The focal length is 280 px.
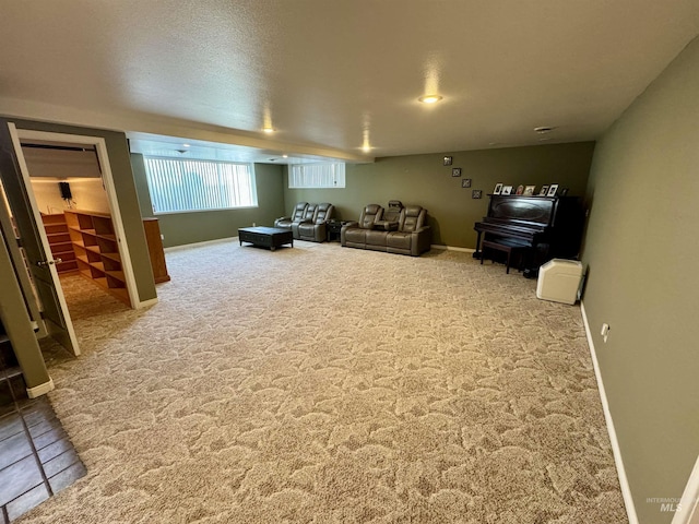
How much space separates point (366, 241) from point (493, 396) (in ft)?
16.3

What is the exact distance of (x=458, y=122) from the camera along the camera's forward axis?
3.45 metres

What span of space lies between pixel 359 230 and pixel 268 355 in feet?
15.4

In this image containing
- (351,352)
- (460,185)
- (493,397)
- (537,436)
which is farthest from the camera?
(460,185)

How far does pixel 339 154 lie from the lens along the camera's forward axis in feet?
20.5

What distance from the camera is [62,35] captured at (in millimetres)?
1431

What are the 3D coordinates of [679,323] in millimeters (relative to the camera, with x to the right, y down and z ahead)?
(1400, 262, 1184)

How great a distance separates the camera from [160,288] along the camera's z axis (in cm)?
436

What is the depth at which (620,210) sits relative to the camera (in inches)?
93.3

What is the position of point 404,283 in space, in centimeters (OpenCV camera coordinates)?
(89, 34, 448)

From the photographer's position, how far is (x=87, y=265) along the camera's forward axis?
495cm

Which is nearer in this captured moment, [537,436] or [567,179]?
[537,436]

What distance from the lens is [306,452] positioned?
64.9 inches

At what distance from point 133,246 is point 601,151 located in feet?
21.6

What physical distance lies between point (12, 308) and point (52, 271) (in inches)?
22.9

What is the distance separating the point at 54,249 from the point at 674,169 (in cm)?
796

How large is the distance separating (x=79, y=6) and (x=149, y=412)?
2302 mm

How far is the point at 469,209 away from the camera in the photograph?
6223 millimetres

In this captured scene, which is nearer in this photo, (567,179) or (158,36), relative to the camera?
(158,36)

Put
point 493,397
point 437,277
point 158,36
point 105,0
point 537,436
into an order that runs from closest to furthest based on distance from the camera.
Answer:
point 105,0 < point 158,36 < point 537,436 < point 493,397 < point 437,277

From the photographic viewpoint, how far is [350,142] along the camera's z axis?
5.00 metres

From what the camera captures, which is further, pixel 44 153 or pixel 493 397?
pixel 44 153

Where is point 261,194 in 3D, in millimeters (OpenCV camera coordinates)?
(-2720, -2078, 8641)
